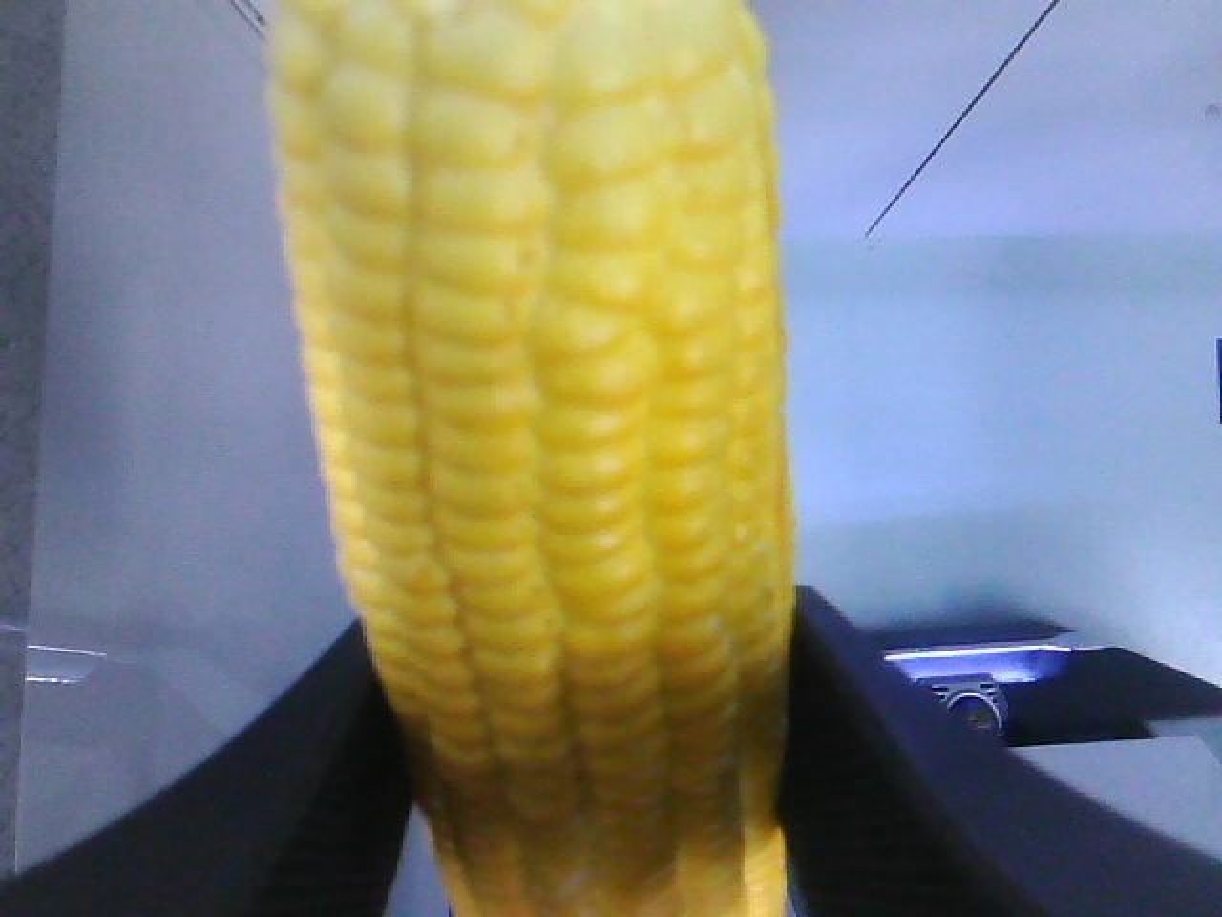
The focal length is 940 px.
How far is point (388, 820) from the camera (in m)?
0.074
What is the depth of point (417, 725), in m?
0.091
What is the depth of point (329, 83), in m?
0.070
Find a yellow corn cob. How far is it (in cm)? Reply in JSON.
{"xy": [527, 201], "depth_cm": 7.1}
